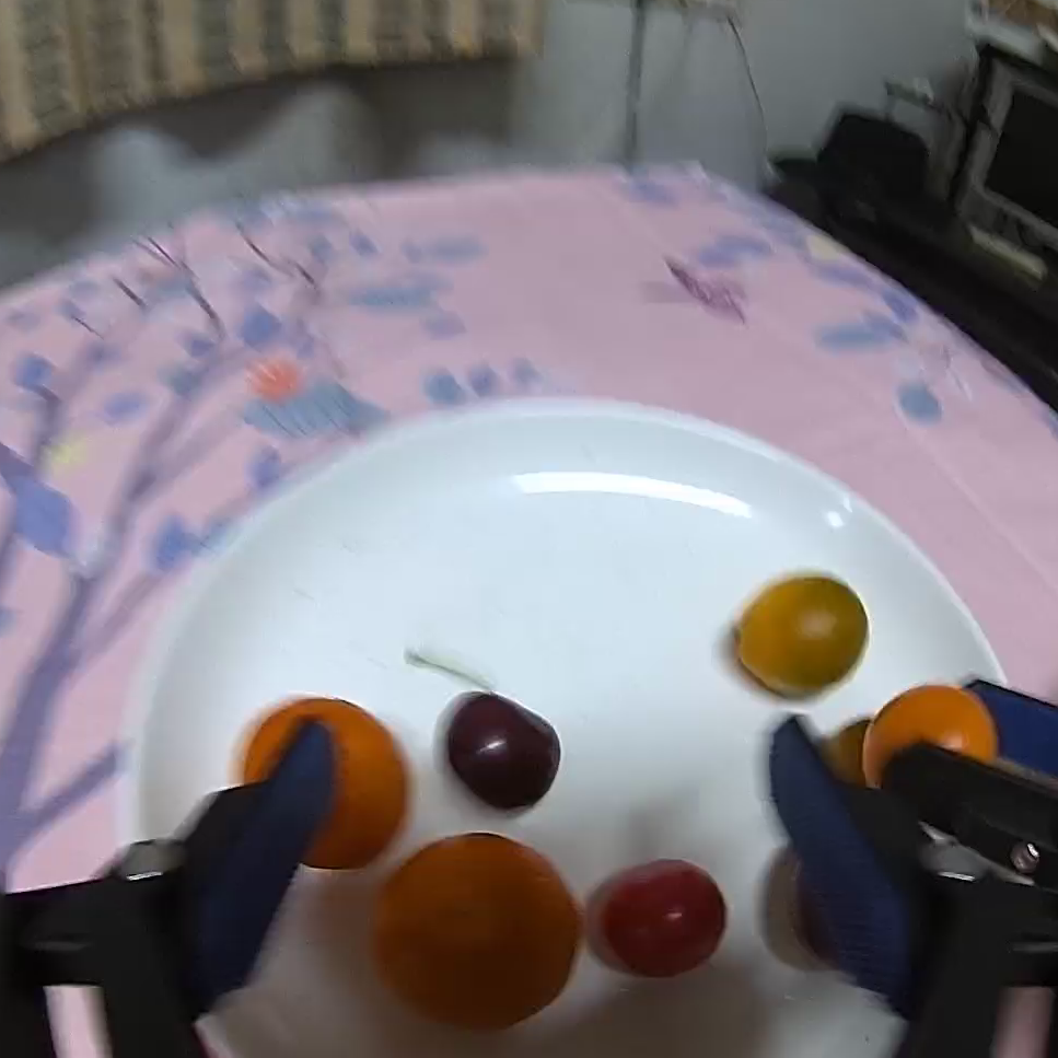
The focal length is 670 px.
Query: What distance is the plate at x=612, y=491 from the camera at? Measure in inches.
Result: 9.7 inches
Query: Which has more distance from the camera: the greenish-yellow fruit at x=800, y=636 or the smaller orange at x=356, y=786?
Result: the greenish-yellow fruit
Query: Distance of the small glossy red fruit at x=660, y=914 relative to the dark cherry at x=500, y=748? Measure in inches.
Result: 2.1 inches
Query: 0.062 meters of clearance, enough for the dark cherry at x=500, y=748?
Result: yes
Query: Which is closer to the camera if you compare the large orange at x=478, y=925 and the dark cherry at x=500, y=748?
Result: the large orange
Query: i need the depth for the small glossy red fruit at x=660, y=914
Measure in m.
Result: 0.128 meters
